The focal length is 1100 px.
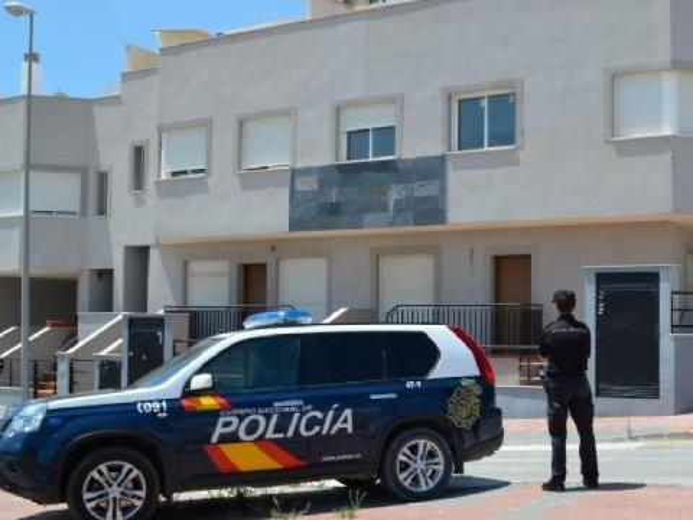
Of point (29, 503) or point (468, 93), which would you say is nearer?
point (29, 503)

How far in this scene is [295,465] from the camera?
10099 mm

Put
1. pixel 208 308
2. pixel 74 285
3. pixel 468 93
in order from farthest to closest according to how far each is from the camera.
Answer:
pixel 74 285, pixel 208 308, pixel 468 93

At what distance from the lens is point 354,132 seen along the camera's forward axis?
2605cm

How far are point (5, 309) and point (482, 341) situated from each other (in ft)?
59.3

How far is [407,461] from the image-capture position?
1051cm

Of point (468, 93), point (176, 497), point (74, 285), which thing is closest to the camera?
point (176, 497)

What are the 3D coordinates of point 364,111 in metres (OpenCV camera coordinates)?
(0.42, -3.47, 25.86)

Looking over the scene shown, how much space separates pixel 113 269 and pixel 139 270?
780 millimetres

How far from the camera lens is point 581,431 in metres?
10.1

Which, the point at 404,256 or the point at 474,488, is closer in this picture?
the point at 474,488

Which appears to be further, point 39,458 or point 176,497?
point 176,497

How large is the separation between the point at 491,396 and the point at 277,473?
7.75 feet

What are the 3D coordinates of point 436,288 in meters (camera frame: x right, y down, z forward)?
(2.08, 0.65, 25.29)

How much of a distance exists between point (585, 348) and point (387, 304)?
16236 millimetres

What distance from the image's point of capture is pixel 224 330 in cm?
2848

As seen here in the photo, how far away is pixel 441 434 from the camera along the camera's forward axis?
1071cm

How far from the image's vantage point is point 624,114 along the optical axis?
22.4 m

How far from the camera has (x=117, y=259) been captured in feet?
105

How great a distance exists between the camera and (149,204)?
31023 millimetres

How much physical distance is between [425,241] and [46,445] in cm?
1668

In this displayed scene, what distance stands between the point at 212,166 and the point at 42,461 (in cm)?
1931

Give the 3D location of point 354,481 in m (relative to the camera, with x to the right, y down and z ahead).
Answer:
(0.08, 2.29, 11.37)
